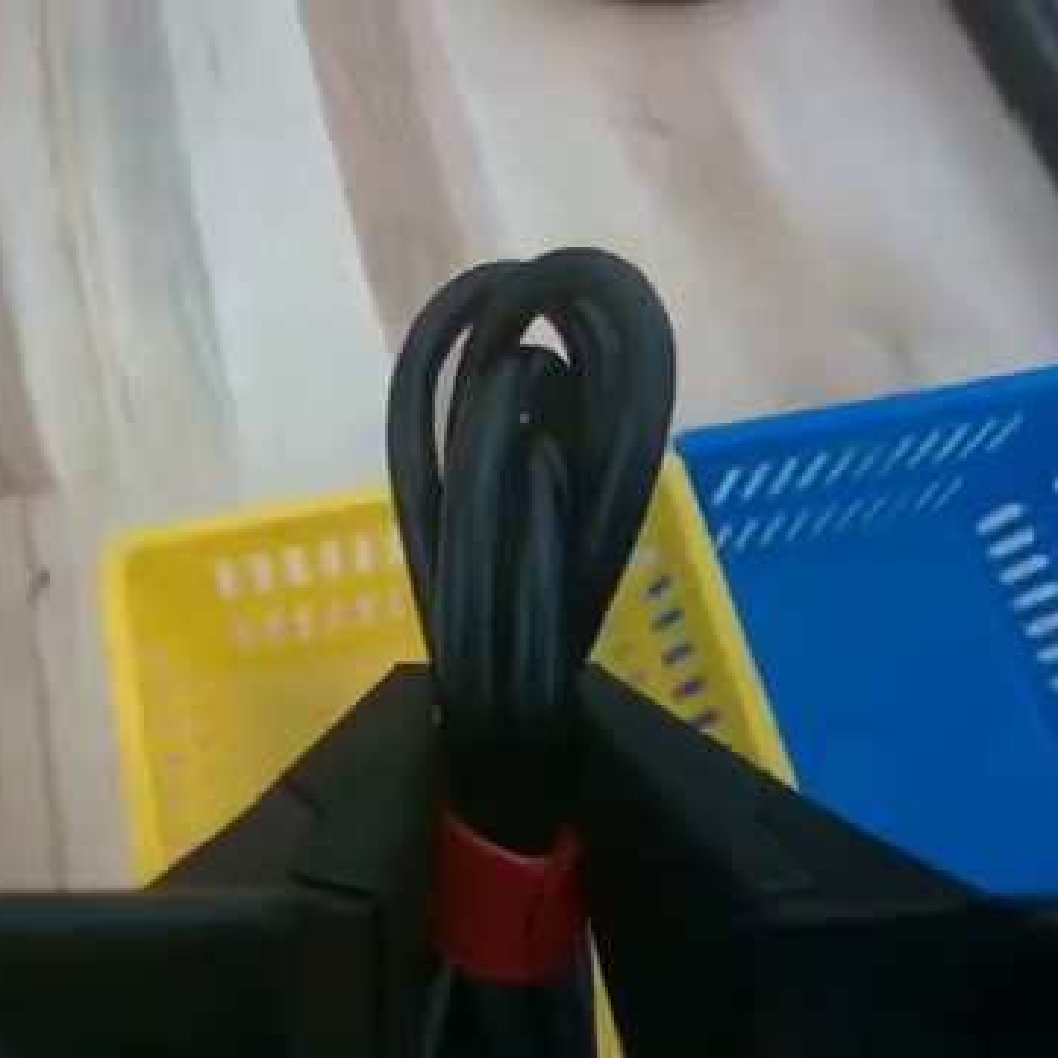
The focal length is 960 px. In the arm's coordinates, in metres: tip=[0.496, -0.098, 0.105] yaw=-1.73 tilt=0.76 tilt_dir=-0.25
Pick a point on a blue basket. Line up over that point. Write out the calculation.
Blue basket: pixel (1053, 709)
Where the gripper would land: (498, 698)
Offset right in the picture ≈ 0.159 m
Offset up in the picture ≈ 0.027 m
Picture right, in the arm's axes = (cos(yaw), sin(yaw)) = (cos(-1.73), sin(-1.73)) = (-0.159, -0.987)
Picture up, in the arm's axes = (-sin(yaw), cos(yaw)) = (0.987, -0.159)
Move = offset right · picture right + offset up · picture up = 0.159 · (-0.159, -0.987) + 0.027 · (0.987, -0.159) = (0.001, -0.161) m
Goal = tip + move = (0.496, -0.098) + (0.001, -0.161) = (0.497, -0.259) m
Length of the move = √(0.001² + (-0.161)²) = 0.161 m
Lined up to begin with (within 0.02 m)? 0.161 ≥ 0.02, so no
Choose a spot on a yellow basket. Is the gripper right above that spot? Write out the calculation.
Yellow basket: pixel (257, 601)
Where the gripper would land: (498, 698)
Offset right in the picture ≈ -0.034 m
Offset up in the picture ≈ 0.040 m
Picture right, in the arm's axes = (cos(yaw), sin(yaw)) = (cos(-1.73), sin(-1.73)) = (-0.159, -0.987)
Picture up, in the arm's axes = (-sin(yaw), cos(yaw)) = (0.987, -0.159)
Move = offset right · picture right + offset up · picture up = -0.034 · (-0.159, -0.987) + 0.040 · (0.987, -0.159) = (0.045, 0.027) m
Goal = tip + move = (0.496, -0.098) + (0.045, 0.027) = (0.541, -0.071) m
Length of the move = √(0.045² + 0.027²) = 0.052 m
Lined up (within 0.02 m)? 0.052 ≥ 0.02, so no
